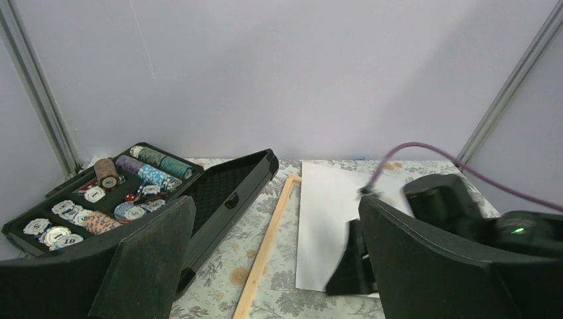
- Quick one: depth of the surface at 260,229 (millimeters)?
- 641 mm
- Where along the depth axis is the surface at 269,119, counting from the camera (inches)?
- 30.0 in
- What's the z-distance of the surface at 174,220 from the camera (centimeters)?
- 11.8 cm
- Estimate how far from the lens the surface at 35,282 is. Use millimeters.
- 51 mm
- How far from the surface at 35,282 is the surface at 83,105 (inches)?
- 29.7 in
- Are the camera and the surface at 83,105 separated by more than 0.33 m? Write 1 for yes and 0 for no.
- 1
